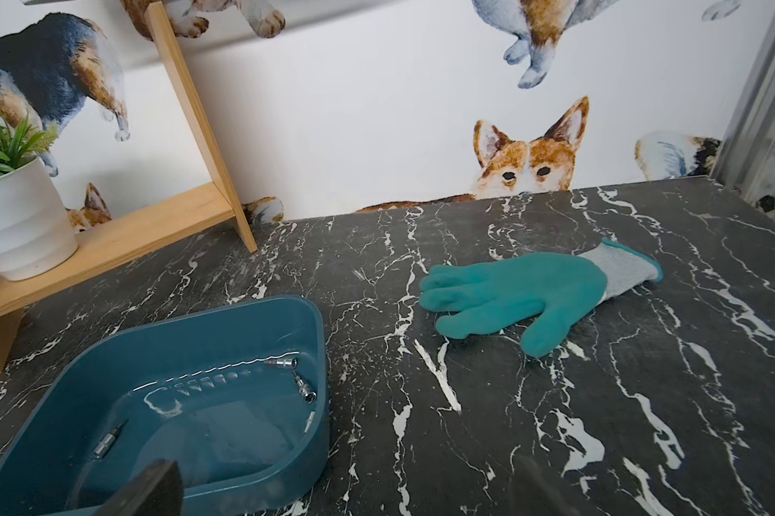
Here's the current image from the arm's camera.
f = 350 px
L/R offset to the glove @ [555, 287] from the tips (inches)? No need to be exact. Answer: right 8 inches
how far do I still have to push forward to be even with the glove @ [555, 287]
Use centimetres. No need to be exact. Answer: 24 centimetres
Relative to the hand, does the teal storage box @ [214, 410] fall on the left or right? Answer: left
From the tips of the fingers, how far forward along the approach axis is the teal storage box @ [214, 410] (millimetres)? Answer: 180 millimetres
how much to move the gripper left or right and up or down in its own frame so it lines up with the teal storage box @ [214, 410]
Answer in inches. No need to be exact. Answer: left 5 inches and down 7 inches
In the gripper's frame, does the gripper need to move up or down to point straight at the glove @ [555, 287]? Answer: down
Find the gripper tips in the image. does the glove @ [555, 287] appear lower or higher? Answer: higher
